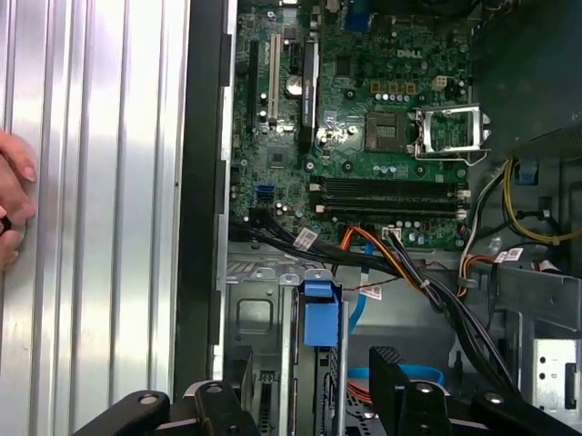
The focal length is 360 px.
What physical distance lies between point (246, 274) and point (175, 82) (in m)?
0.256

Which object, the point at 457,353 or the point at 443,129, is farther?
the point at 443,129

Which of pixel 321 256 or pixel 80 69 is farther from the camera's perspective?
pixel 80 69

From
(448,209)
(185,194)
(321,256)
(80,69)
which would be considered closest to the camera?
(185,194)

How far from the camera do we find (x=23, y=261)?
37.6 centimetres

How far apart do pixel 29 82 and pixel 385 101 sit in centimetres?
37.8

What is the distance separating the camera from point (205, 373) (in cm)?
20.5

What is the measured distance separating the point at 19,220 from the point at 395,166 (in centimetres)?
38.6

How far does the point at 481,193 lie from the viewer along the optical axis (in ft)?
1.212

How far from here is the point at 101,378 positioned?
37.6 cm

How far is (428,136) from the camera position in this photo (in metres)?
0.364

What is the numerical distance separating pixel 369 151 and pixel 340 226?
83 mm

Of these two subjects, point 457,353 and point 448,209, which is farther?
point 448,209

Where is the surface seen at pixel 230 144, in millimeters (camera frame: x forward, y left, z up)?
(215, 35, 46)

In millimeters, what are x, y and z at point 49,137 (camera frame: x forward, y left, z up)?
(381, 255, 90)

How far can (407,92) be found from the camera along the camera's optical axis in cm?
36.7

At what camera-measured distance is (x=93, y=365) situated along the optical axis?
0.375m

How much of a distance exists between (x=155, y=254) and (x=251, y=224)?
0.400ft

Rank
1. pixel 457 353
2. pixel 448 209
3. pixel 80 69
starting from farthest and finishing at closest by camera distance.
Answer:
pixel 80 69 > pixel 448 209 > pixel 457 353

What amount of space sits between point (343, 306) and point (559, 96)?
222 mm

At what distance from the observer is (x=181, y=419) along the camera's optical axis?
0.319 feet

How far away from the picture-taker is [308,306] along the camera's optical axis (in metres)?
0.223

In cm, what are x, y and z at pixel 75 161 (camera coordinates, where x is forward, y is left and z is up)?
(38.1, 22.6, 6.5)
